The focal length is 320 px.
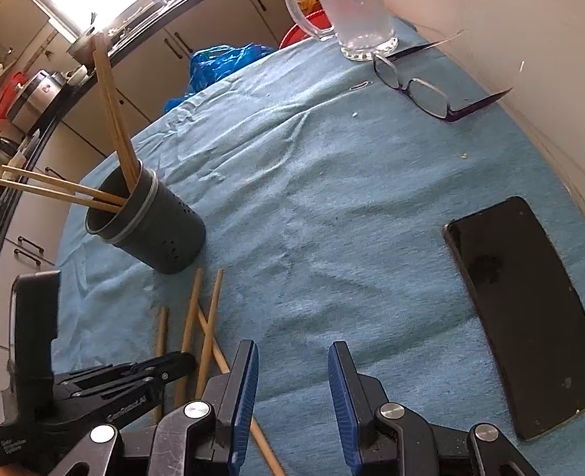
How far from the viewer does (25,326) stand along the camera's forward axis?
0.119 meters

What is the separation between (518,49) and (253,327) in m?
0.488

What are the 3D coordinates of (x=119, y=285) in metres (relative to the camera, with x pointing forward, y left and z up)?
(0.347, 0.215, -0.055)

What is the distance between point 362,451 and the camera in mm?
65

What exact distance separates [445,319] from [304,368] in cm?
10.5

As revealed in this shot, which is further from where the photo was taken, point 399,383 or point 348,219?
point 348,219

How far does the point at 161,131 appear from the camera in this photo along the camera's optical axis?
1.632ft

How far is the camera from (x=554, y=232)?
0.582 ft

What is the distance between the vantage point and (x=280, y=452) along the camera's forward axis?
0.187 metres

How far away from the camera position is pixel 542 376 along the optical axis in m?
0.135

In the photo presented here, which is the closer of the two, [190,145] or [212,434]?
[212,434]

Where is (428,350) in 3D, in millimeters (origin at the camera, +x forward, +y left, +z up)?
(185, -90, -72)

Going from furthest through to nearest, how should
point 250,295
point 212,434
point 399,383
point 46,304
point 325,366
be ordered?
point 250,295 → point 325,366 → point 399,383 → point 46,304 → point 212,434

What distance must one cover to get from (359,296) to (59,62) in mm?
2182

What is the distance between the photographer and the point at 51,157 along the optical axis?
112.4 cm

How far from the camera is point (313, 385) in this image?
0.671ft

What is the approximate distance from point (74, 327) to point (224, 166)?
30.7 centimetres

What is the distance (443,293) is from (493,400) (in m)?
0.082

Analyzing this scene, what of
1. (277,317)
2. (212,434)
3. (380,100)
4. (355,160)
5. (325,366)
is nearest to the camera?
(212,434)

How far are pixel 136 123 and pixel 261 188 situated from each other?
1.437 metres

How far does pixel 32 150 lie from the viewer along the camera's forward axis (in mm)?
1063

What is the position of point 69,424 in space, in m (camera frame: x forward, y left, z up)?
(0.114, 0.119, -0.094)

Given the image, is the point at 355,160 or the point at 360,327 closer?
the point at 360,327
